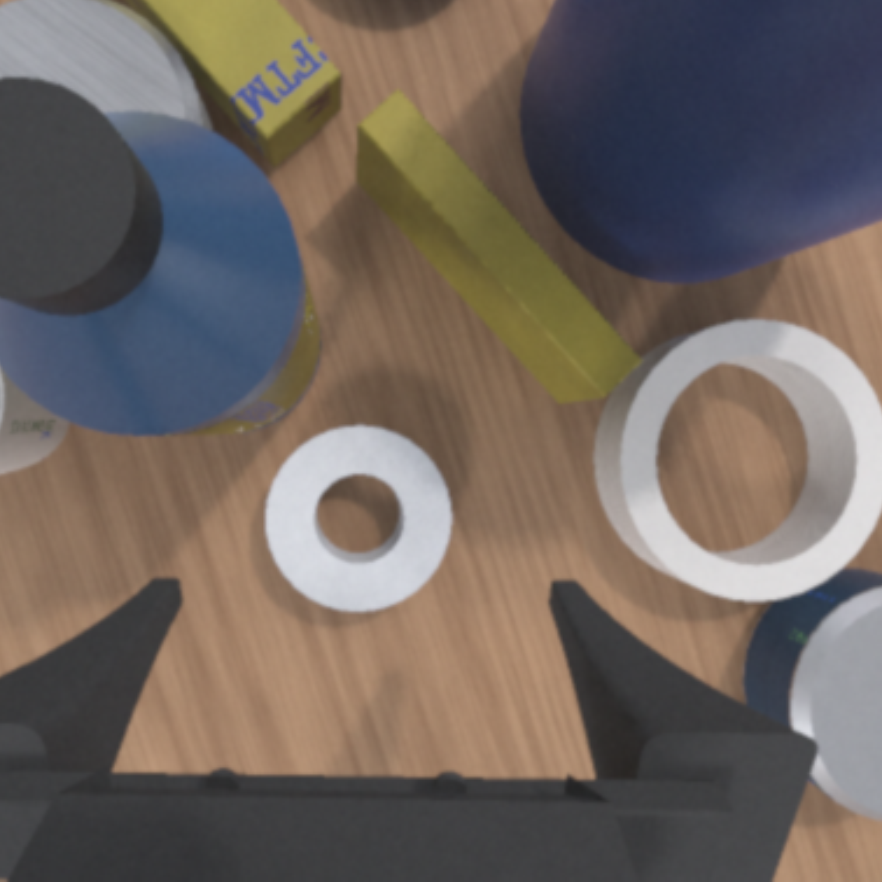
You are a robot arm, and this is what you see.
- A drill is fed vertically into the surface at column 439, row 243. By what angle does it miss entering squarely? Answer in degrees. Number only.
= 90
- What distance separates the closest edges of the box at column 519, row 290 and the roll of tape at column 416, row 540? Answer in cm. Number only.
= 5.3
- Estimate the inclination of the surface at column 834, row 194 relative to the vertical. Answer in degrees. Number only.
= 1
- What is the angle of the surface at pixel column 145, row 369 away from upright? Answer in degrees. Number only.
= 35
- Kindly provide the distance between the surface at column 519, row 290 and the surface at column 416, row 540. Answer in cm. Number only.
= 9.2
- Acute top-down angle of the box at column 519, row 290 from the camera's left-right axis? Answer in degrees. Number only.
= 47
